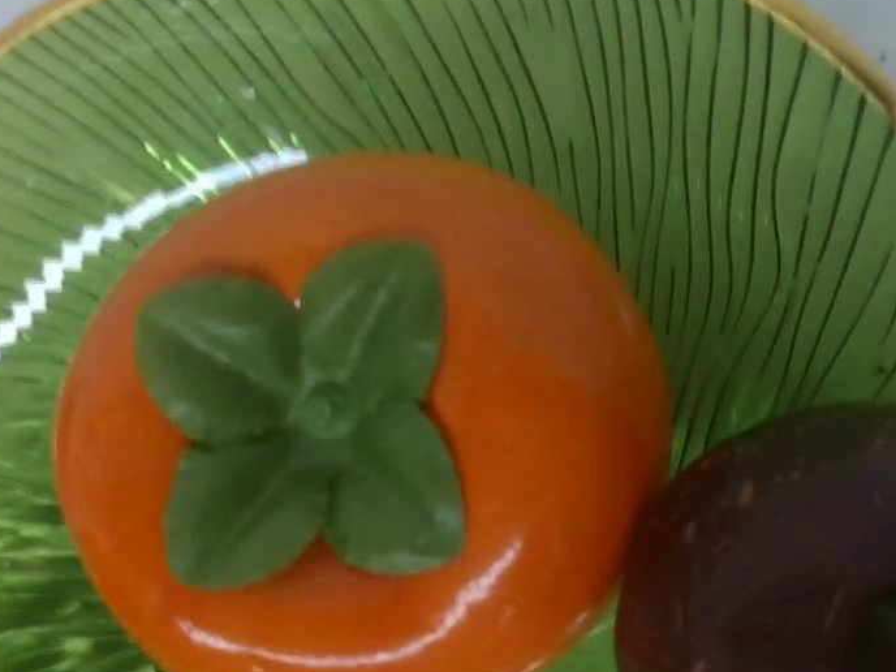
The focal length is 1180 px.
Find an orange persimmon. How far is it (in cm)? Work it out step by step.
Location: (330, 645)
Endpoints: (92, 576), (636, 305)
Size in the image = √((636 - 92)² + (576 - 305)²) = 608 px
Actual size ≈ 8.1 cm
Depth = focal length × actual size / size in the image = 1180 × 8.1 / 608 = 15.7 cm
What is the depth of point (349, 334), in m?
0.140
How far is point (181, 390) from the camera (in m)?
0.142
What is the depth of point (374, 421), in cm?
14.0
